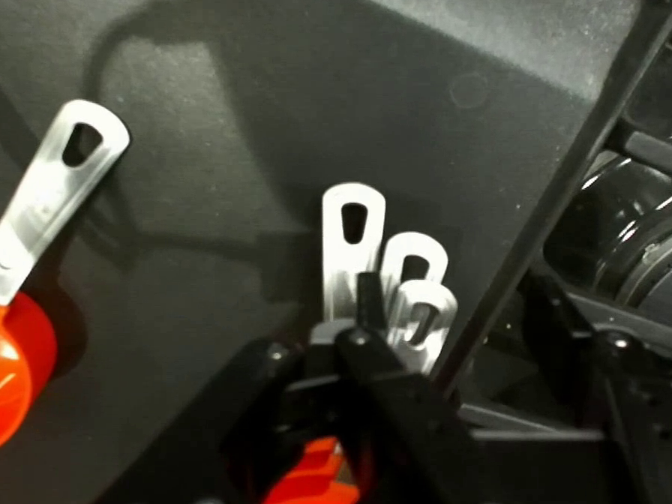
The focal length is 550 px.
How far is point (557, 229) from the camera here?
260 millimetres

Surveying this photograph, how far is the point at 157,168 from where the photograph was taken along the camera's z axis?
0.596 feet

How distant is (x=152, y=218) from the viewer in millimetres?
189

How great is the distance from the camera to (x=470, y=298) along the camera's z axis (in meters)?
0.204

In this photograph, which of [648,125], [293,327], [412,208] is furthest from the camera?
[648,125]

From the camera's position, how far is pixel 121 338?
210 mm

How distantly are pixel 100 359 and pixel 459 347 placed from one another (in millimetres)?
138

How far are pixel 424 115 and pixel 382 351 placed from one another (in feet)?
0.286

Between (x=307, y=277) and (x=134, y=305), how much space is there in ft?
0.211

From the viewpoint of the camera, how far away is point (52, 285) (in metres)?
0.200

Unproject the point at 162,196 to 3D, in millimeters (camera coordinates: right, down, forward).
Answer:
(-58, -19, 186)

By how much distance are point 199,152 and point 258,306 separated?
0.197 feet

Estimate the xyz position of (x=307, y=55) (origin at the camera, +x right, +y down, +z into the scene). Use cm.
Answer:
(-0.9, -6.0, 16.7)

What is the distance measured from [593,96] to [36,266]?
7.72 inches

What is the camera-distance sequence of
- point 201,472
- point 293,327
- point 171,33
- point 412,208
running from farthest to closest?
point 293,327, point 412,208, point 171,33, point 201,472

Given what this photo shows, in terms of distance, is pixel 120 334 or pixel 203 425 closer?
pixel 203 425

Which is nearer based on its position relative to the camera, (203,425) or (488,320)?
(203,425)

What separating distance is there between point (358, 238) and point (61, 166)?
0.095 m

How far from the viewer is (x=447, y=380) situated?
216 mm

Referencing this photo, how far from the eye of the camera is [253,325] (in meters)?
0.209

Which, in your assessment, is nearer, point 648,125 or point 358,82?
point 358,82

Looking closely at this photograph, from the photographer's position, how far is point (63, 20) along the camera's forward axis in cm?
16.2

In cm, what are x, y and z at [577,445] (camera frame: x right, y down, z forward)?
(4.2, 3.4, 9.3)
